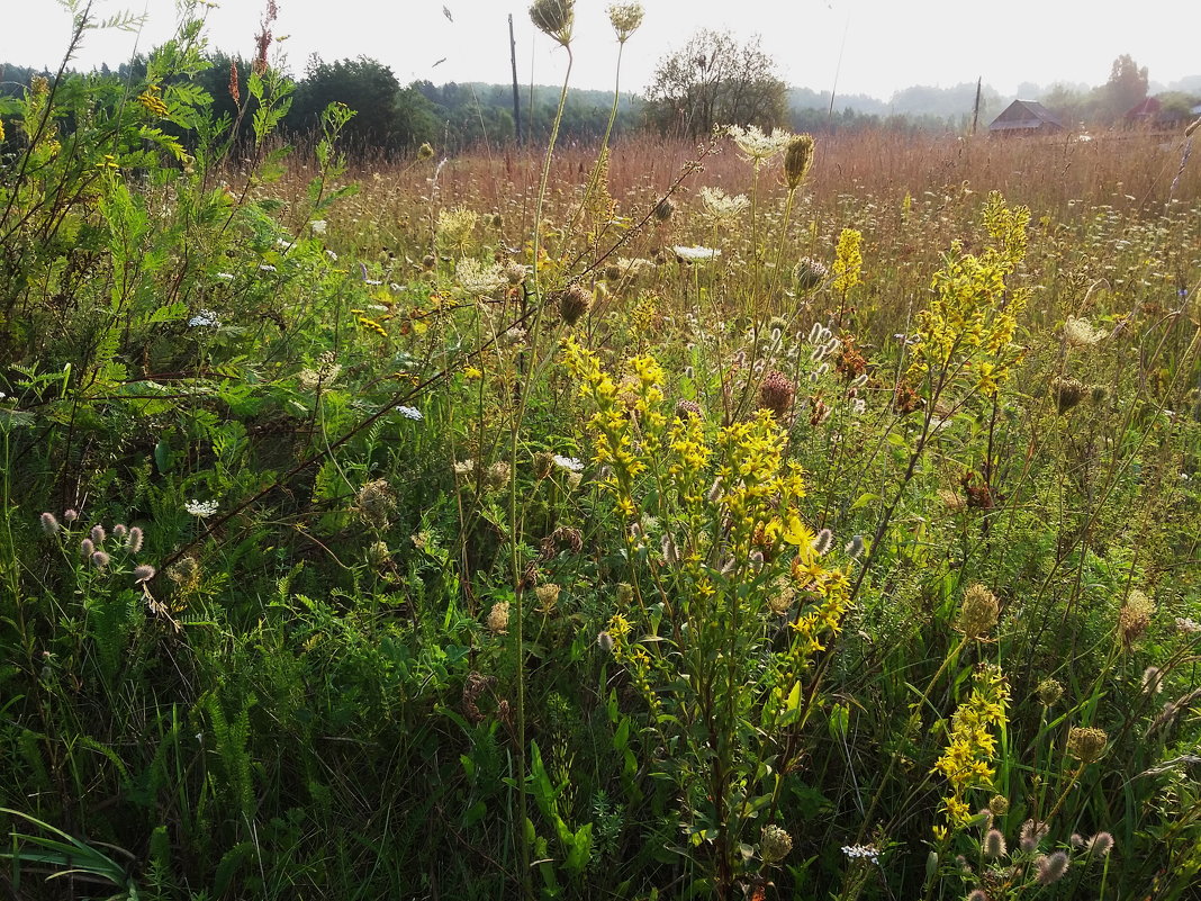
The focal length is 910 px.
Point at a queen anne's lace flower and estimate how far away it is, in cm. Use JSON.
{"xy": [759, 142], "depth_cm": 110.5}
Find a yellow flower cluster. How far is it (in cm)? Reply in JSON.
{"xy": [976, 306], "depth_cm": 96.7}
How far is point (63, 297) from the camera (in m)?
1.15
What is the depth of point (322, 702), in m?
1.00
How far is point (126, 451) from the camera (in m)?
1.13
